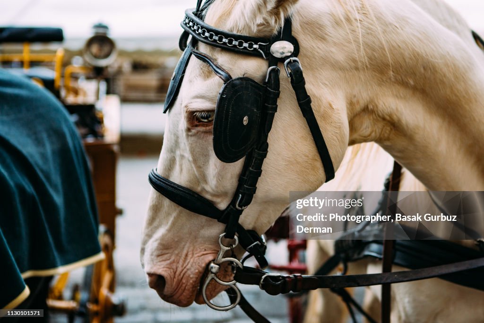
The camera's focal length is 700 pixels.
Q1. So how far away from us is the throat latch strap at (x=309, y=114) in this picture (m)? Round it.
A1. 1.3

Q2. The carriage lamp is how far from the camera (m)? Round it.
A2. 3.7

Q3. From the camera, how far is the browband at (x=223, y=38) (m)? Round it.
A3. 1.3

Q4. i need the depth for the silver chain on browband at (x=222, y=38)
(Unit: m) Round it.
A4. 1.3

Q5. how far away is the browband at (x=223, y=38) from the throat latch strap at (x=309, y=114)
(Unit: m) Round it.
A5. 0.2

